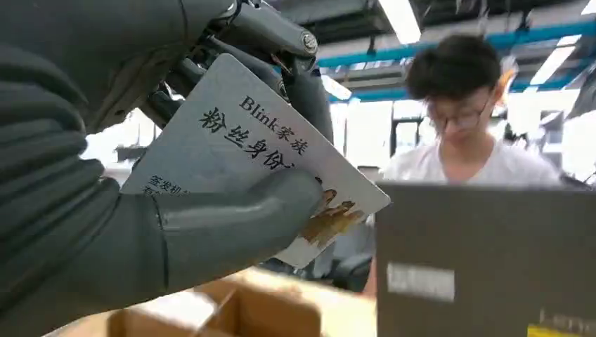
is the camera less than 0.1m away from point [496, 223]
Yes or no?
No.
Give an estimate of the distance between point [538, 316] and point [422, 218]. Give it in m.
0.12m.
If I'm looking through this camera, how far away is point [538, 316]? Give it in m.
0.25m.
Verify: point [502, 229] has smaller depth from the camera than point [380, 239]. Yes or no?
Yes.
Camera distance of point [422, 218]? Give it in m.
0.29m.
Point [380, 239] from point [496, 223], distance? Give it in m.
0.10m.
